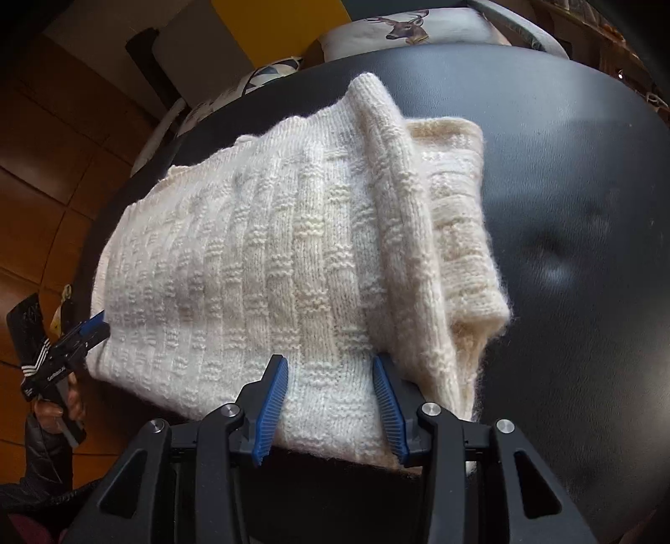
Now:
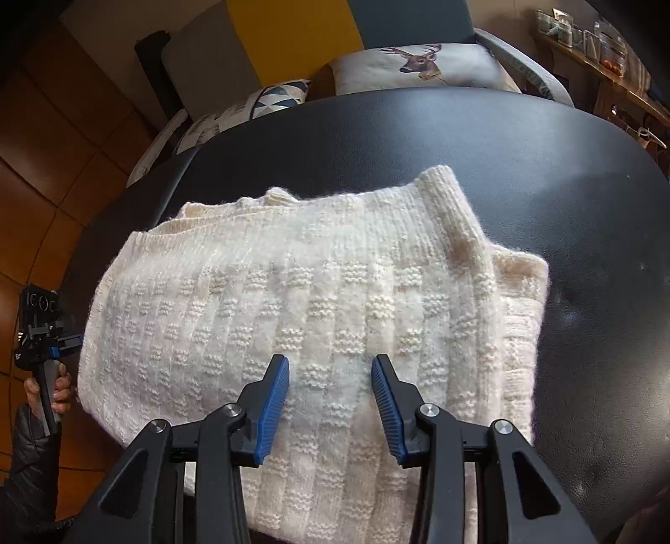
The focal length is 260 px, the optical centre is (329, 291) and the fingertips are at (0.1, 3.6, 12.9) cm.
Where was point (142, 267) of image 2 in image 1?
[136, 223]
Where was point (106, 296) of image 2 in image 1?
[107, 263]
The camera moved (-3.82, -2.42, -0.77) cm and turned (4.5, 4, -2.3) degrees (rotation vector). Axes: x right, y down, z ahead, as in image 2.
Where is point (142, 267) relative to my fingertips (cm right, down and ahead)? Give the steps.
In image 1: (136, 223)
Lens distortion: too large to triangulate
Depth by eye: about 21.1 cm
Right of the camera: about -18.9 cm
Down from the camera: about -2.5 cm
Offset = (right, down, depth) - fingertips = (-18.9, -2.5, 21.1) - (0.1, 3.6, 12.9) = (-19.0, -6.1, 8.2) cm
If I closed now, would that point be between the fingertips? no
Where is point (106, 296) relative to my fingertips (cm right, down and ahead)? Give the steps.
In image 1: (107, 263)
Lens distortion: too large to triangulate
Depth by eye: about 20.7 cm
Right of the camera: about -24.5 cm
Down from the camera: about 0.5 cm
Offset = (right, down, depth) - fingertips = (-24.5, 0.5, 20.7) - (0.1, 3.6, 12.9) = (-24.6, -3.1, 7.8) cm
If I closed now, would that point be between the fingertips? no
